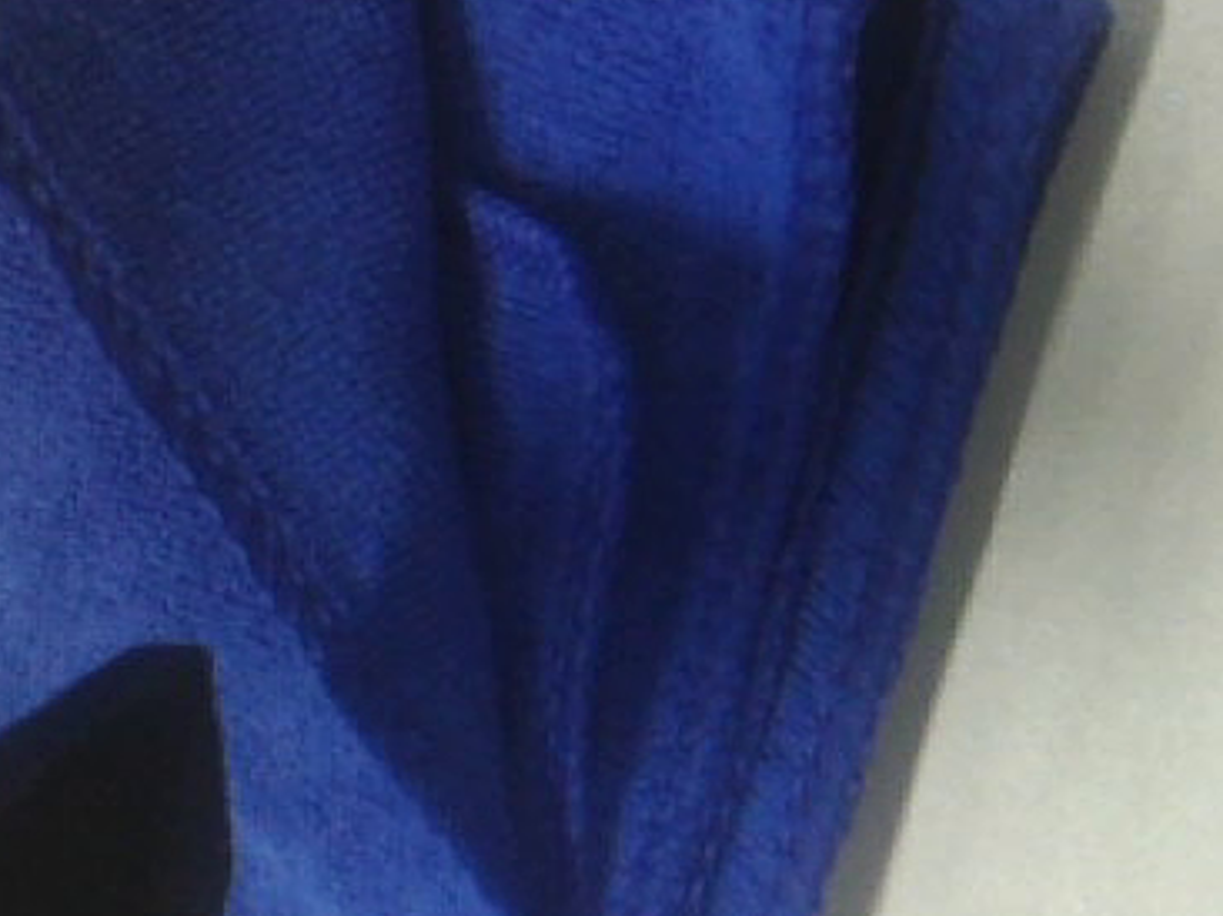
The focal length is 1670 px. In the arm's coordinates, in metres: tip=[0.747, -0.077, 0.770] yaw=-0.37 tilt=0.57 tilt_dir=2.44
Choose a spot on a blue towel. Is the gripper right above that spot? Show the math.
Blue towel: pixel (392, 192)
Going straight down, the gripper lands at: (998, 614)
Offset right in the image ≈ -0.050 m
Offset up in the image ≈ 0.037 m
Image right, in the arm's axes = (cos(yaw), sin(yaw)) = (cos(-0.37), sin(-0.37)) = (0.932, -0.362)
Image up, in the arm's axes = (-sin(yaw), cos(yaw)) = (0.362, 0.932)
Move = offset right × image right + offset up × image up = -0.050 × (0.932, -0.362) + 0.037 × (0.362, 0.932) = (-0.033, 0.053) m
Goal = tip + move = (0.747, -0.077) + (-0.033, 0.053) = (0.714, -0.024) m
Length of the move = √((-0.033)² + 0.053²) = 0.062 m
Lined up (within 0.02 m)? 0.062 ≥ 0.02, so no
